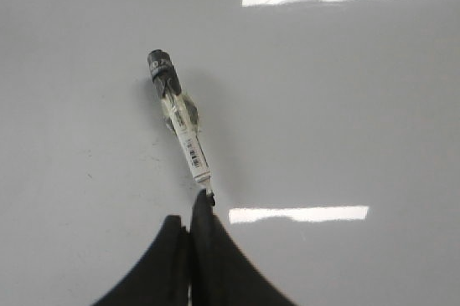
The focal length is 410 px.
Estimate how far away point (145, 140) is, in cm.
35.7
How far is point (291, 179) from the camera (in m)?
0.347
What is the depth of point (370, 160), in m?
0.349
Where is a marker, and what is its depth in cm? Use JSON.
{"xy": [178, 108], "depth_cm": 28.9}
